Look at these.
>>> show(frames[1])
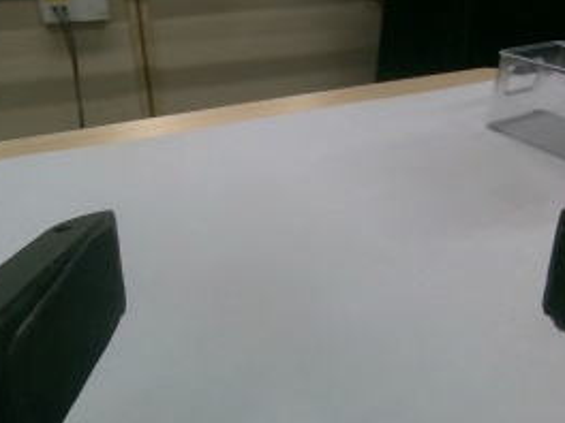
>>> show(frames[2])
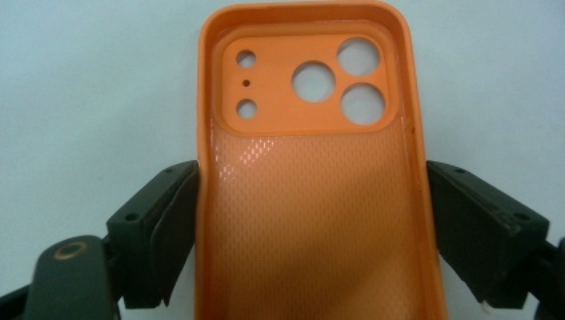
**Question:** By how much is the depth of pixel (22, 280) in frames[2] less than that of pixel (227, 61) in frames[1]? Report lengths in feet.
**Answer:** 5.0 ft

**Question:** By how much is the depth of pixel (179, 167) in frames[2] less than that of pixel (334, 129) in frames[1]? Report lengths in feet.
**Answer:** 1.2 ft

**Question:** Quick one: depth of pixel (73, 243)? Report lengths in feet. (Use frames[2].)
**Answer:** 0.2 ft

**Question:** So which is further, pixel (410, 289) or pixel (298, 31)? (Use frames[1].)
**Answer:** pixel (298, 31)

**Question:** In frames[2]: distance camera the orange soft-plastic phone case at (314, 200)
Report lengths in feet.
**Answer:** 0.3 ft

